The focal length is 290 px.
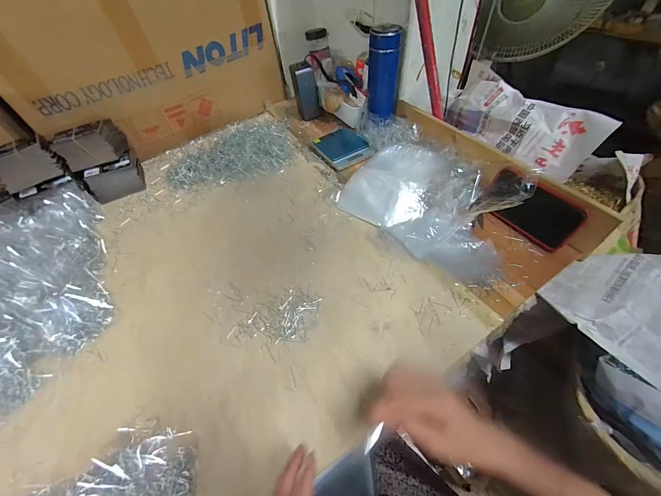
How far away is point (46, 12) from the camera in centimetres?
49.5

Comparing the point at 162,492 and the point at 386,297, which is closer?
the point at 162,492

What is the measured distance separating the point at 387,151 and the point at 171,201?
472mm

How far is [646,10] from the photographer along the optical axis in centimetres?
126.1

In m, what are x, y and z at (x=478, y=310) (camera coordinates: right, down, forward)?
(0.221, 0.093, 0.438)

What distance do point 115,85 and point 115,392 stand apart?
59.6 cm

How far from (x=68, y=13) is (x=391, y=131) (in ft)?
2.057

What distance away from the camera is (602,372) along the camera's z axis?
42.3 centimetres

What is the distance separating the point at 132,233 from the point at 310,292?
0.394 m

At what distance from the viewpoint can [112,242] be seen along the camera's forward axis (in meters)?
0.572

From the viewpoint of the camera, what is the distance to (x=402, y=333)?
429 mm

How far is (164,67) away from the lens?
0.639 meters

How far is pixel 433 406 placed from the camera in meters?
0.276

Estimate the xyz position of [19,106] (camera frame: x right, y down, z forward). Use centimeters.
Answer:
(-60.2, -27.5, 57.0)

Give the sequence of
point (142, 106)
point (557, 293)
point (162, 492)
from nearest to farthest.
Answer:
point (162, 492), point (557, 293), point (142, 106)

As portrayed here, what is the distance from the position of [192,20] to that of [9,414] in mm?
749

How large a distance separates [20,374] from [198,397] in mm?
266

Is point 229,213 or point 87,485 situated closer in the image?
point 87,485

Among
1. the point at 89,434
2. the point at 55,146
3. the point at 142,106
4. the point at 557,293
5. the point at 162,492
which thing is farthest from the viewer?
the point at 142,106

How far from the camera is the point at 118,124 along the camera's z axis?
2.189ft

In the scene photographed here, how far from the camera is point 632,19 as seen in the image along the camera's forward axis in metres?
1.305

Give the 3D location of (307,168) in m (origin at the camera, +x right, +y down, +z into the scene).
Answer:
(-0.053, -0.182, 0.672)

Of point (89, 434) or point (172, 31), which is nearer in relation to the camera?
point (89, 434)
